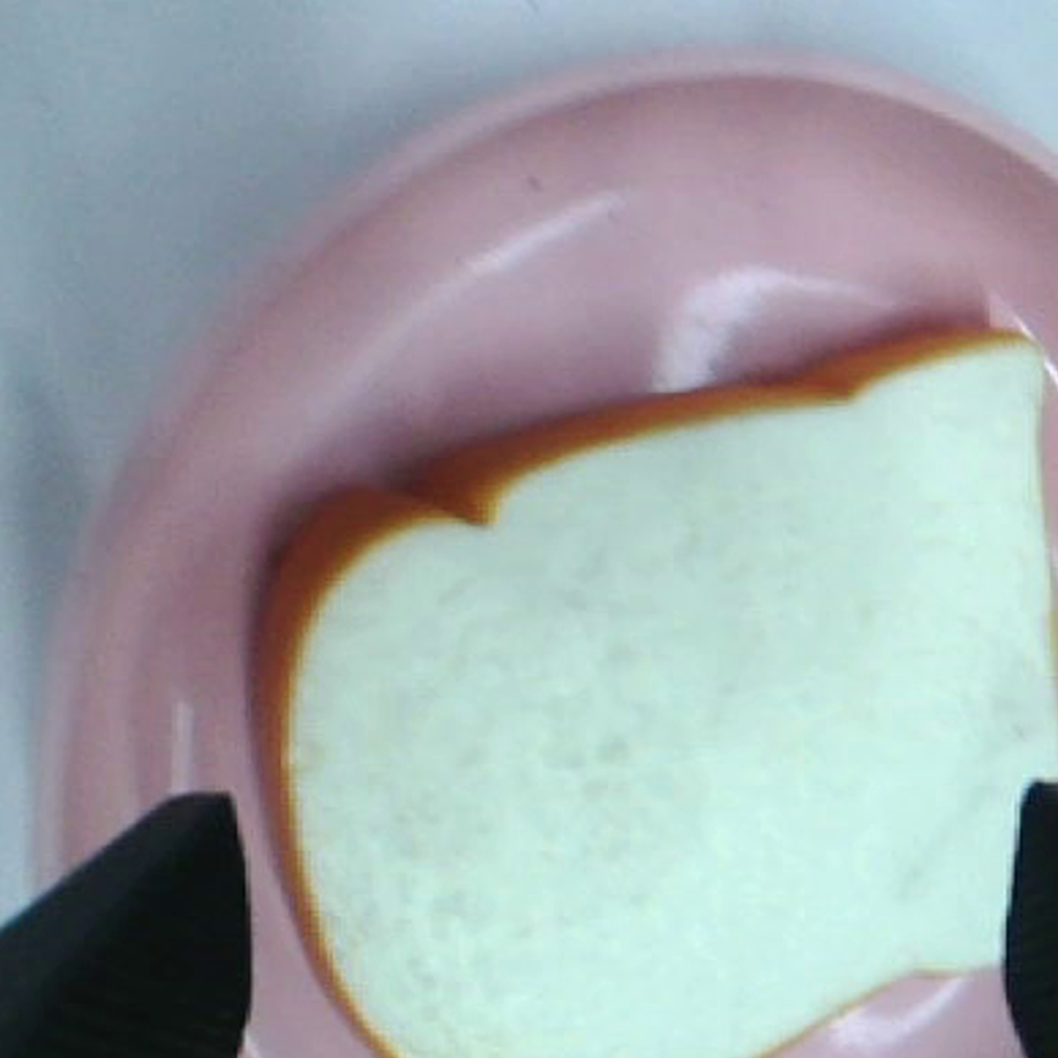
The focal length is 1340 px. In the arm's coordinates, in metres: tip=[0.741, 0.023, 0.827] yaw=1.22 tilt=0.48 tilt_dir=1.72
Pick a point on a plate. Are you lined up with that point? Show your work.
Plate: pixel (669, 222)
Spot straight below the gripper: (406, 694)
Offset right in the image ≈ 0.045 m
Offset up in the image ≈ 0.066 m
Image right, in the arm's axes = (cos(yaw), sin(yaw)) = (cos(1.22), sin(1.22)) = (0.344, 0.939)
Image up, in the arm's axes = (-sin(yaw), cos(yaw)) = (-0.939, 0.344)
Move = offset right · image right + offset up · image up = 0.045 · (0.344, 0.939) + 0.066 · (-0.939, 0.344) = (-0.046, 0.065) m
Goal = tip + move = (0.741, 0.023) + (-0.046, 0.065) = (0.695, 0.088) m
Distance to move = √((-0.046)² + 0.065²) = 0.080 m
Lined up (within 0.02 m)? 0.080 ≥ 0.02, so no
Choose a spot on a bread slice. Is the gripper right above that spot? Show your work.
Bread slice: pixel (663, 713)
Spot straight below the gripper: (406, 694)
Offset right in the image ≈ 0.037 m
Offset up in the image ≈ -0.006 m
Image right, in the arm's axes = (cos(yaw), sin(yaw)) = (cos(1.22), sin(1.22)) = (0.344, 0.939)
Image up, in the arm's axes = (-sin(yaw), cos(yaw)) = (-0.939, 0.344)
Move = offset right · image right + offset up · image up = 0.037 · (0.344, 0.939) + (-0.006) · (-0.939, 0.344) = (0.018, 0.033) m
Goal = tip + move = (0.741, 0.023) + (0.018, 0.033) = (0.759, 0.056) m
Distance to move = √(0.018² + 0.033²) = 0.038 m
Lined up (within 0.02 m)? 0.038 ≥ 0.02, so no
